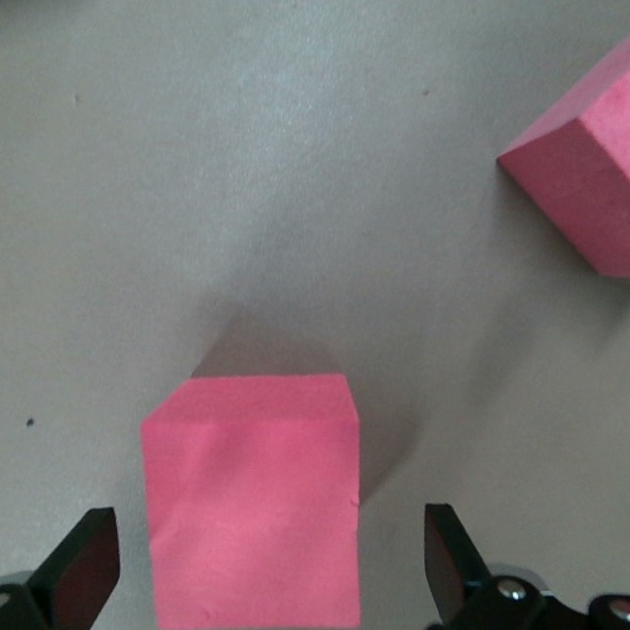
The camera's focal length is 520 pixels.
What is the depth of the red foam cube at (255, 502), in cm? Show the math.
Actual size: about 5.7 cm
Opposite edges: (147, 504), (358, 501)
Apparent size = sqrt((358 - 147)^2 + (504 - 501)^2) = 211 px
Distance = focal length * actual size / apparent size = 520 * 5.7 / 211 = 14.0 cm
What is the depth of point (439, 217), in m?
0.191
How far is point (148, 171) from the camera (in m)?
0.189
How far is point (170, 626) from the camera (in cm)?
14.5
